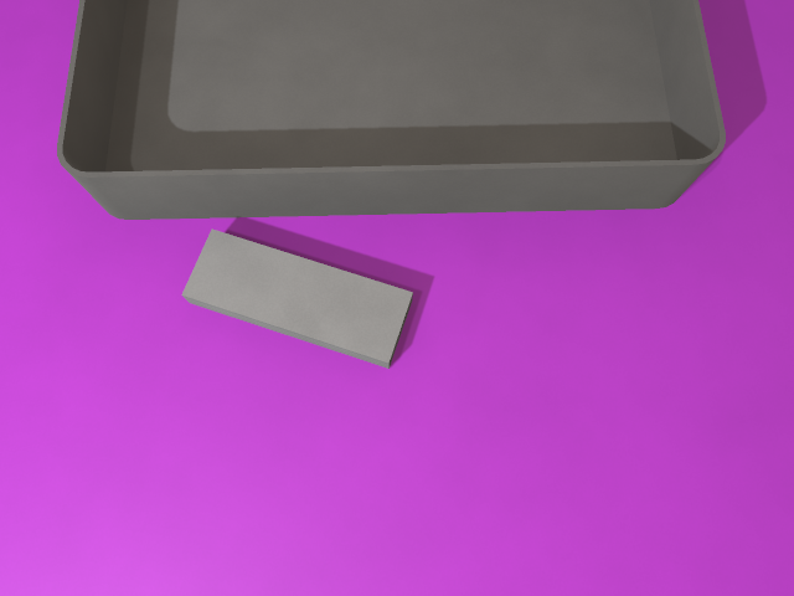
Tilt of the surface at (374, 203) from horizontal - 90°
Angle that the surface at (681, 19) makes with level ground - 90°
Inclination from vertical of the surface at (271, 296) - 90°
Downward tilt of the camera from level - 72°
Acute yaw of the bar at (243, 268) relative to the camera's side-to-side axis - 18°
